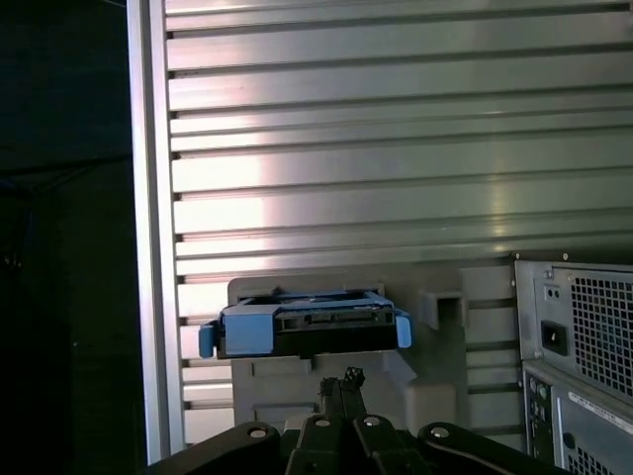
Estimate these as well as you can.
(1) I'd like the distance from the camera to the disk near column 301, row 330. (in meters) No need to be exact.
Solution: 0.22 m
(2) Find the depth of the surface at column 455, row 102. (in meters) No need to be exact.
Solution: 0.37 m
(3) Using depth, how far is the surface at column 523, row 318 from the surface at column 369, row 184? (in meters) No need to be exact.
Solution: 0.19 m
